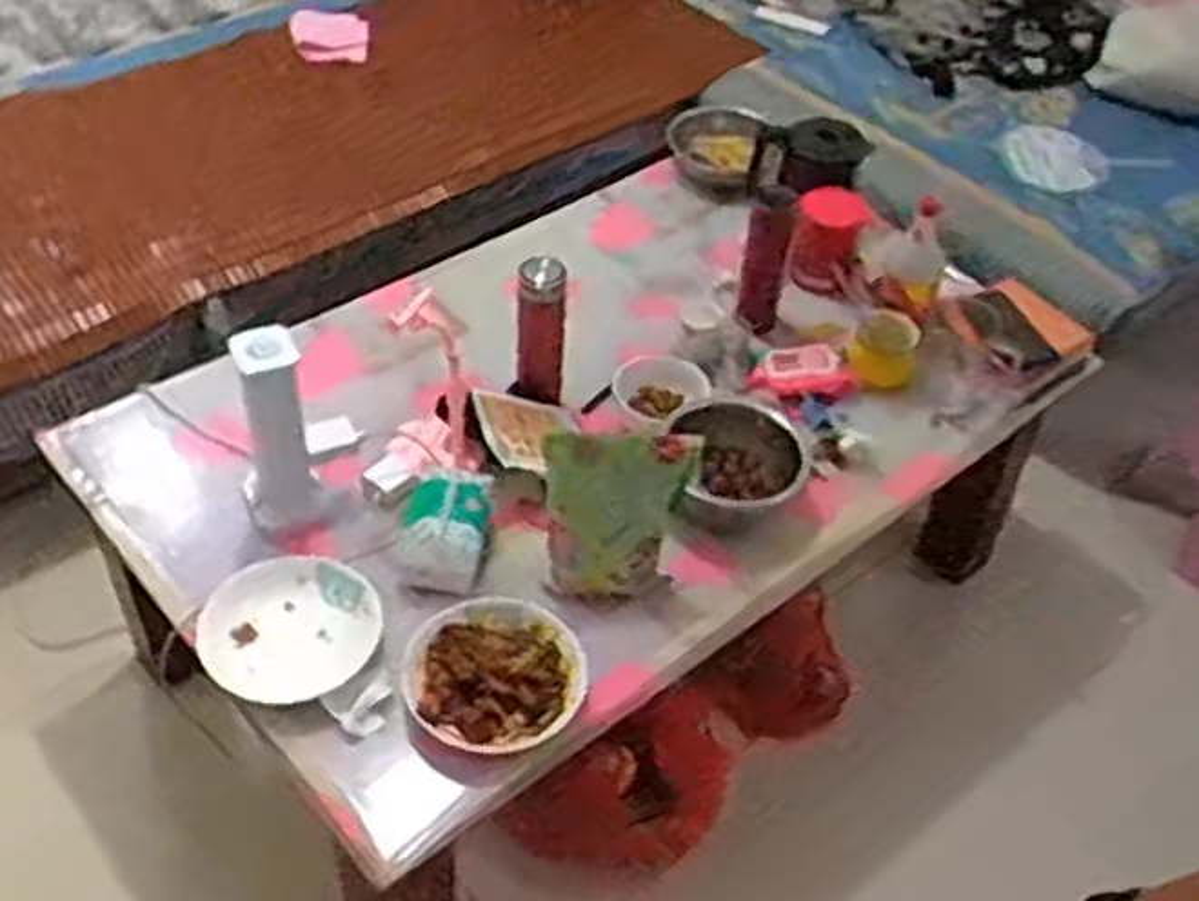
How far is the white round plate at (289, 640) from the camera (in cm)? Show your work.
Edge pixels: (194, 629), (384, 629)
Actual span: about 22.2 cm
Span in the image = 384 - 194 = 190 px
Focal length: about 1240 px
Depth = focal length * actual span / span in the image = 1240 * 22.2 / 190 = 144.9 cm
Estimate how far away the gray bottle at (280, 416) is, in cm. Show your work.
Edge pixels: (257, 326), (289, 529)
Actual span: about 24.6 cm
Span in the image = sqrt((289 - 257)^2 + (529 - 326)^2) = 206 px
Depth = focal length * actual span / span in the image = 1240 * 24.6 / 206 = 148.1 cm
